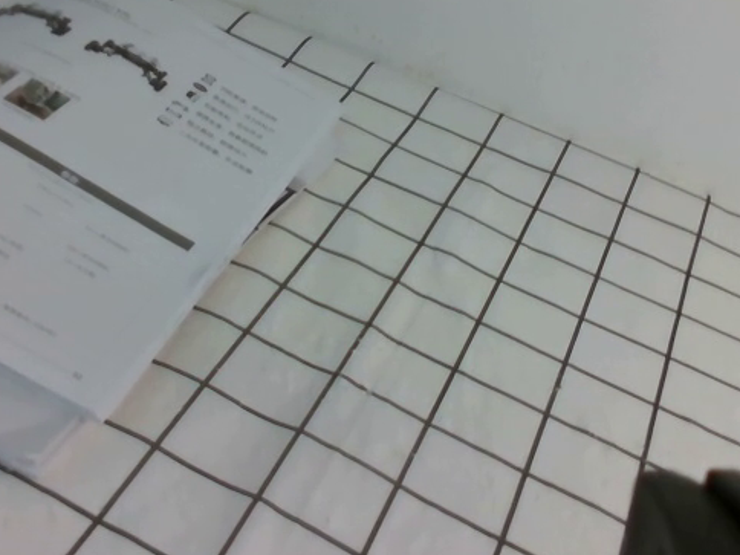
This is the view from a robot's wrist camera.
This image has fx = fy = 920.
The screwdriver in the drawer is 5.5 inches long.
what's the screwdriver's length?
5.5 inches
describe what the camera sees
Printed white pages lie on the left of a white surface with a dark grid, with a pale wall behind and a dark blurry shape at the lower right.
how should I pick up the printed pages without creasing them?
Slide under an edge, lift gently, keep flat.
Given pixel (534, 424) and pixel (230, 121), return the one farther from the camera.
pixel (230, 121)
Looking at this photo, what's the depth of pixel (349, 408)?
413 millimetres
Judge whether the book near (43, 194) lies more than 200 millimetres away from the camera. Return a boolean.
true
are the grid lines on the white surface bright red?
No, they're dark, nearly black.
